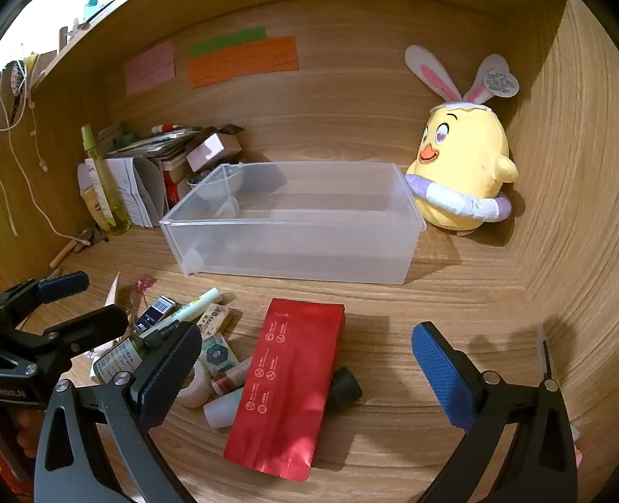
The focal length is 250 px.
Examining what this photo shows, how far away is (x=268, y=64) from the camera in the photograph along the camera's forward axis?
0.319m

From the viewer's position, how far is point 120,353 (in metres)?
0.143

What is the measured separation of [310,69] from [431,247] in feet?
1.052

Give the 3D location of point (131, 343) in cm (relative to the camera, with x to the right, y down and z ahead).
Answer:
(-14.2, 7.3, 15.2)

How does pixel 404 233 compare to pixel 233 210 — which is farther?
pixel 233 210

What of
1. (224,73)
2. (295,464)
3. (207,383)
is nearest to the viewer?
(295,464)

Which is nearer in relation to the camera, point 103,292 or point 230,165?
point 103,292

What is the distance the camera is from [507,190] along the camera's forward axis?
260mm

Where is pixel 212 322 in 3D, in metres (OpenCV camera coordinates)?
(-0.088, 0.064, 0.208)

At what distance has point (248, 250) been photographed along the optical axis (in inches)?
9.37

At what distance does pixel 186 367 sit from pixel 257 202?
319mm

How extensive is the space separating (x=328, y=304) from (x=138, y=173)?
345 millimetres

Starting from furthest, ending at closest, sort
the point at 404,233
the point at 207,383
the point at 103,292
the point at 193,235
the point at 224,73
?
the point at 224,73
the point at 103,292
the point at 193,235
the point at 404,233
the point at 207,383

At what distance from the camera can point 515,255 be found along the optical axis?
0.816ft

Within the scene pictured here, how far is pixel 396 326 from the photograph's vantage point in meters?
0.206

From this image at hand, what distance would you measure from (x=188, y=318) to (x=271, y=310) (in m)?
0.095

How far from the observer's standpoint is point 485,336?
0.182 m

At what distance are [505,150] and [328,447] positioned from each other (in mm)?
337

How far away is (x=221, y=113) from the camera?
38.3 cm

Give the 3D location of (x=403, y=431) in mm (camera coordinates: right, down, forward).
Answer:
(67, 126, 132)

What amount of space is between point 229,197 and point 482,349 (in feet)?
1.259

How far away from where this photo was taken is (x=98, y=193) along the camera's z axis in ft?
1.027

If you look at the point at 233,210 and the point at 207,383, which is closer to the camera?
the point at 207,383
